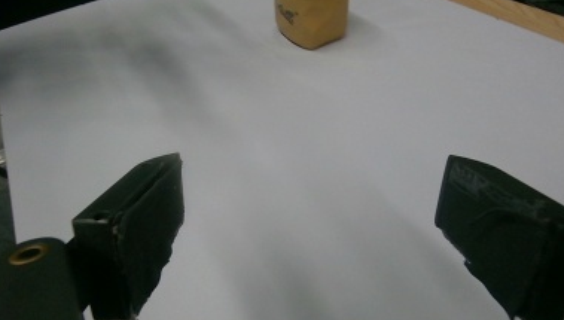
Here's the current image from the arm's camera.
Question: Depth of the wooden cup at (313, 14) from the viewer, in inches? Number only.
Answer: 12.7

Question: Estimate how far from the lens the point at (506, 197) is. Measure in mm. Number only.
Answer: 71

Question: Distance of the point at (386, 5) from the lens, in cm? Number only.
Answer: 40.5

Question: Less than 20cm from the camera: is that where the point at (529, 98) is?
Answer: no

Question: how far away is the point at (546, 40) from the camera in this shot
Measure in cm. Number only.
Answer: 33.2

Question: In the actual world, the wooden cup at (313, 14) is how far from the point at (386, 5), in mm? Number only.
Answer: 139

